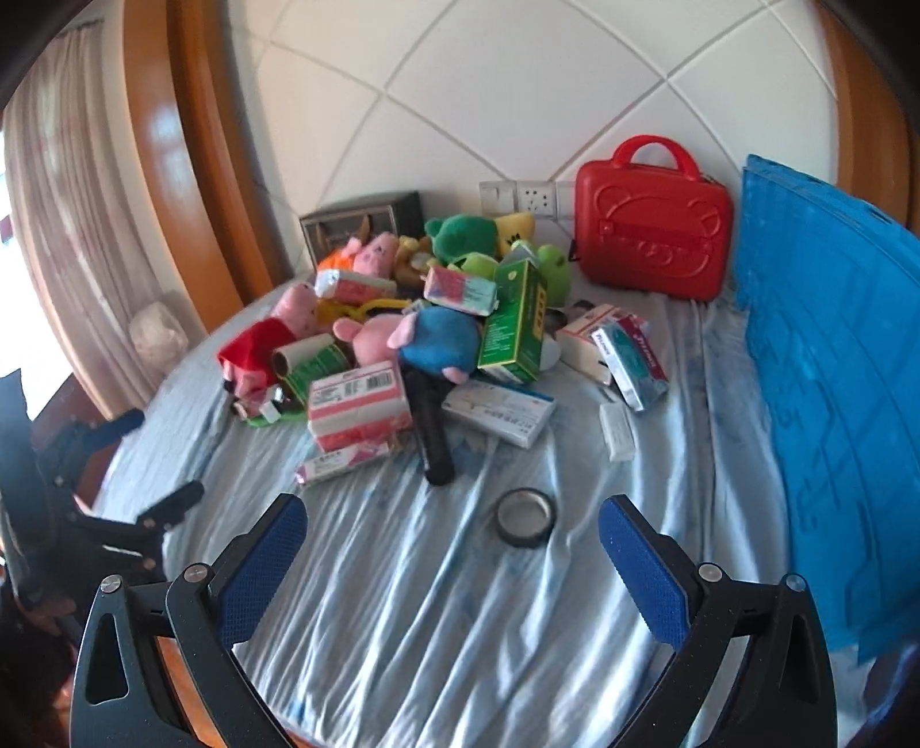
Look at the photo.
<question>Any idea how wide the tall green carton seen at <512, 339> is (centimetres)? Write numbers in words.</question>
<answer>Seven centimetres.</answer>
<question>The red toy suitcase seen at <650, 226> or the pink box seen at <356, 406>, farther from camera?</question>
<answer>The red toy suitcase.</answer>
